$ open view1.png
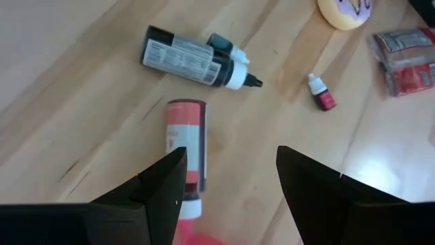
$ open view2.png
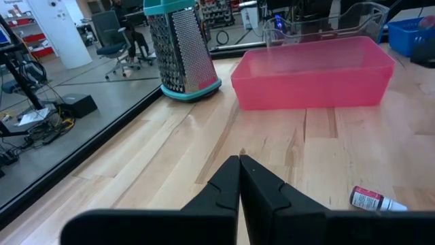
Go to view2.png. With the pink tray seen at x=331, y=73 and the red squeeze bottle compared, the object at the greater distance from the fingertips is the pink tray.
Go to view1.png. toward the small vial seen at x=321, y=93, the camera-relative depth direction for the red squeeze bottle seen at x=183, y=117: farther
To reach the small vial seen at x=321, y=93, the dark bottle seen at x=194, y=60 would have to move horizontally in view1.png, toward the right.
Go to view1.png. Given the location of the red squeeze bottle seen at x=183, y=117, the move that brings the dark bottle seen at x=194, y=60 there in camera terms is 0 inches left, 2 inches down and 0 inches back.
